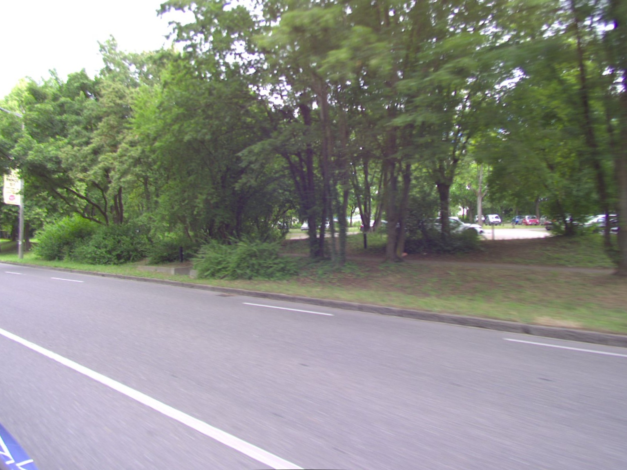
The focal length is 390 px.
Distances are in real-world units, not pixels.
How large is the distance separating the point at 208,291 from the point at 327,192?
5.13 meters

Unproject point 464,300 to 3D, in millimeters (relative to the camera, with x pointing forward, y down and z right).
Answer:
(9408, 1520, 3595)

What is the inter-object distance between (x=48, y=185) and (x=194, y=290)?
53.4 feet

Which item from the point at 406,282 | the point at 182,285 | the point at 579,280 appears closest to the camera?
the point at 579,280

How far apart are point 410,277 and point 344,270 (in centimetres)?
229

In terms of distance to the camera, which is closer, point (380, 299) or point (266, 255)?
point (380, 299)

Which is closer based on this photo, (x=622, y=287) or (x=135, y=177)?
(x=622, y=287)

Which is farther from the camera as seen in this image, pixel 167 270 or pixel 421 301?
pixel 167 270

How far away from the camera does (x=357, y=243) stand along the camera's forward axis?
2315cm

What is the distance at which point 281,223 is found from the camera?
24.6m

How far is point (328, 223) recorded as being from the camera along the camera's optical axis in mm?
15458

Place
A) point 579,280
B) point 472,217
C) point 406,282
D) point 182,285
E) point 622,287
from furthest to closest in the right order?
point 472,217, point 182,285, point 406,282, point 579,280, point 622,287

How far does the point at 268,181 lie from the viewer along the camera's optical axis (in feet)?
64.8

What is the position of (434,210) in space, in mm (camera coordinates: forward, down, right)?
(18862, -1141, 5755)

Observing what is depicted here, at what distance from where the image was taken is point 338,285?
1226 cm

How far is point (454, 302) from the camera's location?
29.4 feet

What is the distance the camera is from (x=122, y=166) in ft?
57.2

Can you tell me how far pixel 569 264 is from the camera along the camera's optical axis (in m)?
14.3

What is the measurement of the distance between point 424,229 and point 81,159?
59.4ft

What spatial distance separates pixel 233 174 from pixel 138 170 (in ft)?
13.1

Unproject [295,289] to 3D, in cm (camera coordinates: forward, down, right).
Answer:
(1165, 158, -55)

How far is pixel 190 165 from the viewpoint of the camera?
48.5ft

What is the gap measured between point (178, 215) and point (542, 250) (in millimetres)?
15058
